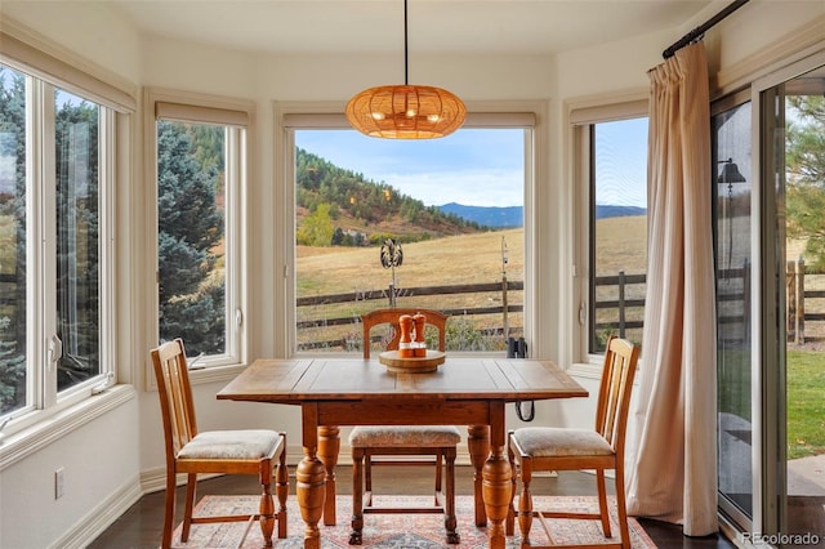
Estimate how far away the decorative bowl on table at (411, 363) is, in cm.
315.2
